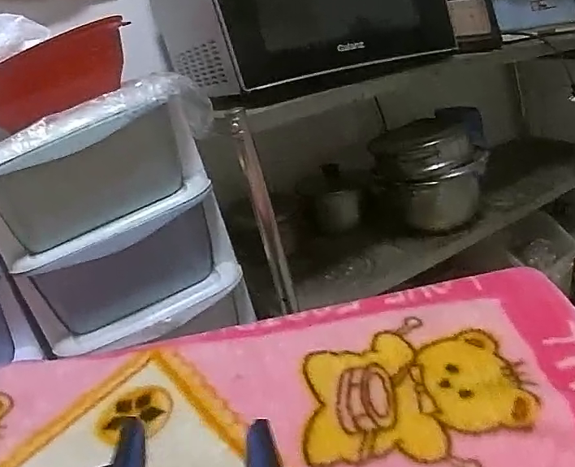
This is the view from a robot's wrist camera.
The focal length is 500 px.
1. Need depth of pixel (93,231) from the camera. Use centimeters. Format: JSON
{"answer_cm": 70.1}
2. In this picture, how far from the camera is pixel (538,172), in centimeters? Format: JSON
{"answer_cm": 124.3}
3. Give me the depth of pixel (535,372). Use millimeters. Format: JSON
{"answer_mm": 401}
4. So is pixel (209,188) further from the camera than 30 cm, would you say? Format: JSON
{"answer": true}
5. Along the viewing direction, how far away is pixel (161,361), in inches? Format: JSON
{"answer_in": 22.1}
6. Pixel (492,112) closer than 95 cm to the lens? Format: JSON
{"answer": false}
